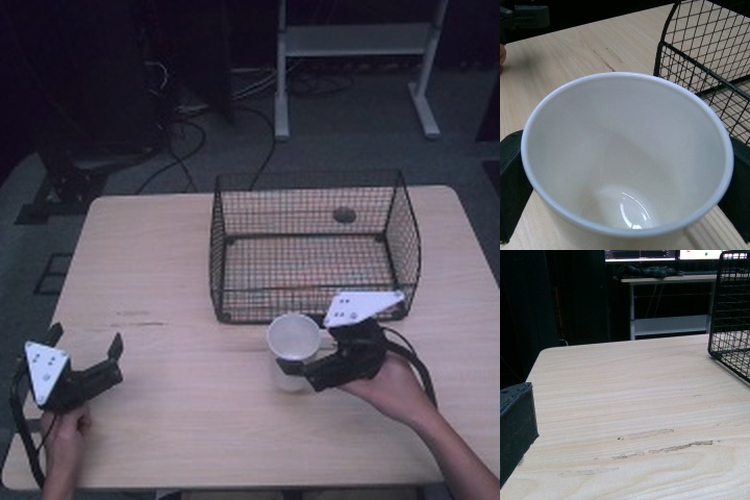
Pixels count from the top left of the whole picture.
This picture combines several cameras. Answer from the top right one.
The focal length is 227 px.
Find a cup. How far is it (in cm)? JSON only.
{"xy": [625, 156], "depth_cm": 11.7}
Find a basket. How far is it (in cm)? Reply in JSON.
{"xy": [741, 62], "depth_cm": 35.6}
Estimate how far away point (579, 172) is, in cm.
11.1
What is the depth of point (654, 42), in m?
0.420
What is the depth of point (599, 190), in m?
0.131
